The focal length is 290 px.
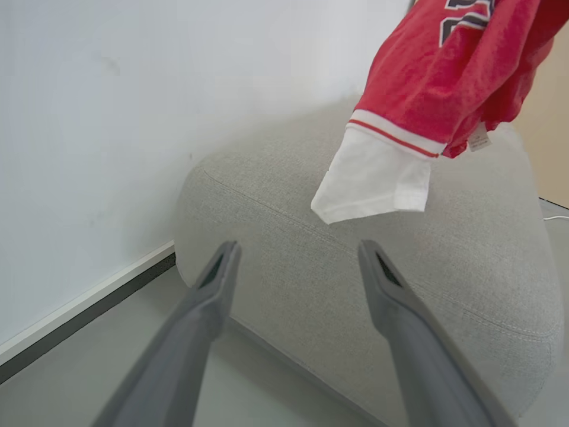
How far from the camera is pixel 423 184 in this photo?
8.93 inches

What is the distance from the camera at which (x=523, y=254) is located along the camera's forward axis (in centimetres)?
35.1

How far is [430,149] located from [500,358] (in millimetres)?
247

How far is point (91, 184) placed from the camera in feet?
1.483

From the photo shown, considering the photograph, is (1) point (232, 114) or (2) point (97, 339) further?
(1) point (232, 114)

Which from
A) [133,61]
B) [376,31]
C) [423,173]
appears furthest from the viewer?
[376,31]

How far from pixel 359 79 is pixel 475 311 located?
1.174m

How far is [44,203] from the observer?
40.2 cm

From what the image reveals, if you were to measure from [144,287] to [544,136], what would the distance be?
5.465 feet

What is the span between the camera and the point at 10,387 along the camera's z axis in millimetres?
435

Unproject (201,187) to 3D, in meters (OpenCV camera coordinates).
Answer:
(-0.123, -0.038, 0.435)

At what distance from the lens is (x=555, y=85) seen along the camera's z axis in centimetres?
114.2

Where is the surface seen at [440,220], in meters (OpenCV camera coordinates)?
(0.204, 0.009, 0.371)

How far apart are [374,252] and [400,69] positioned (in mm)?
190

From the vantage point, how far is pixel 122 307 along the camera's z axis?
59.0 centimetres

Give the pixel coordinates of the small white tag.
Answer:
[480, 137]

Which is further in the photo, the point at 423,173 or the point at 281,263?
the point at 281,263

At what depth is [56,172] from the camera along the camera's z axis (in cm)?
39.9
